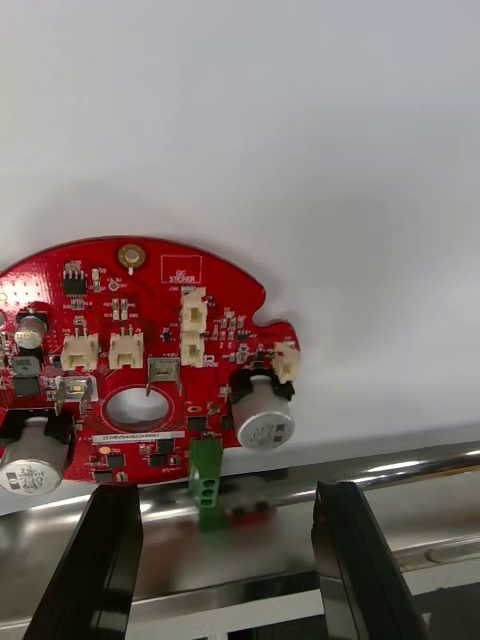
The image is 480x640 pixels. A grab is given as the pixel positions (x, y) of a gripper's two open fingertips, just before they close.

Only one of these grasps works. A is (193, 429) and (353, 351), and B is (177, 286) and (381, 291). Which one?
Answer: A

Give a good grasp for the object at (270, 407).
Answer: [[167, 392], [339, 393]]

